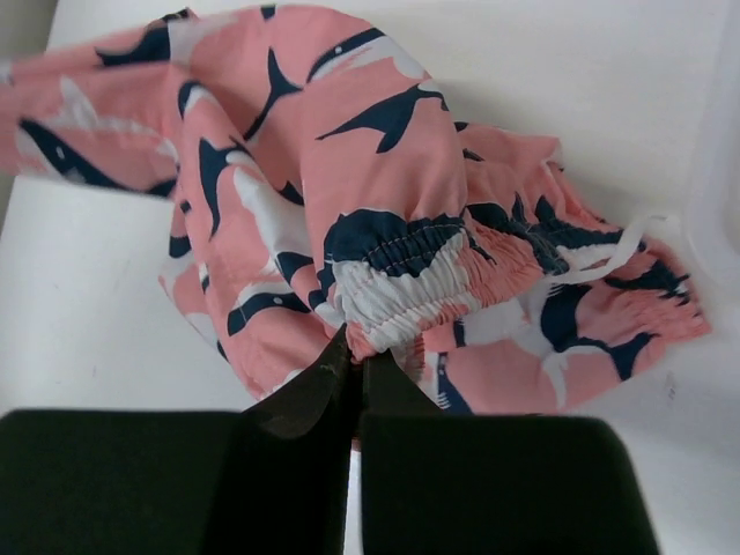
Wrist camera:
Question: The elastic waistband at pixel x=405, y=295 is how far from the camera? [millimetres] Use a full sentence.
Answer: Seen from the camera, the elastic waistband at pixel x=405, y=295 lies at a depth of 127 mm.

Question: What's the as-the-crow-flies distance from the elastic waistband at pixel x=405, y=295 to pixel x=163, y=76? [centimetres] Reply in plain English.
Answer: Straight-line distance, the elastic waistband at pixel x=405, y=295 to pixel x=163, y=76: 25.7 cm.

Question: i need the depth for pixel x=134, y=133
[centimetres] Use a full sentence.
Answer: Pixel x=134, y=133 appears at a camera distance of 30.3 cm.

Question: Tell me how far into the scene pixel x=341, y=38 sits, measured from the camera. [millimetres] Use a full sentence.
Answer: Measured from the camera, pixel x=341, y=38 is 240 mm away.

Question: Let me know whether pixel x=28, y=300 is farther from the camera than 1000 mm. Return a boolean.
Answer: false

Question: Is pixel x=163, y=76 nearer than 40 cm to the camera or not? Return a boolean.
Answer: true

